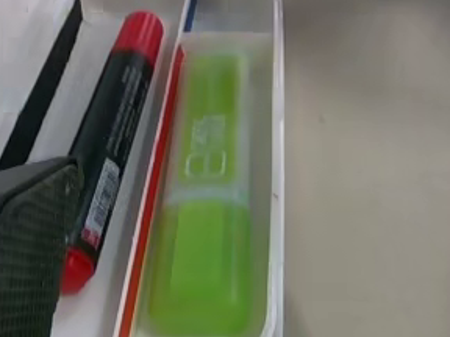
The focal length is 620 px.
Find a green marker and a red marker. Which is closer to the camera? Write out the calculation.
Green marker: at (199, 286), depth ≈ 16.2 cm
Red marker: at (105, 138), depth ≈ 19.3 cm
Compare the depths: 16.2 < 19.3
Closer: green marker
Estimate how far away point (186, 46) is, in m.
0.23
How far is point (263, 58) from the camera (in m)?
0.23
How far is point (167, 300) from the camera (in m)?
0.16
